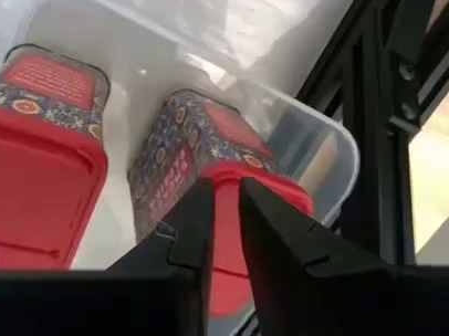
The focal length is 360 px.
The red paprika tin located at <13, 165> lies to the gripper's left.
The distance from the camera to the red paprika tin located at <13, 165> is 4.0 inches.
